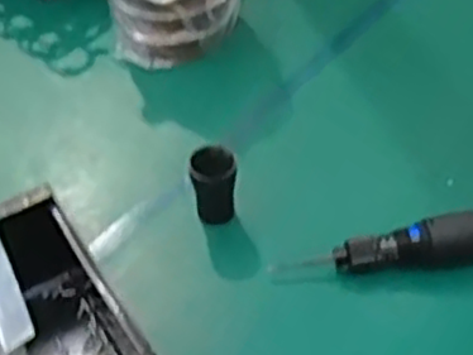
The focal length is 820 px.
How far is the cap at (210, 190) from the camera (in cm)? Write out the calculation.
Opposite edges: (212, 145), (212, 226)
Physical size ≈ 5.6 cm
Apparent size = 226 − 145 = 81 px
Distance from the camera = focal length × physical size / apparent size = 820 × 5.6 / 81 = 56.7 cm
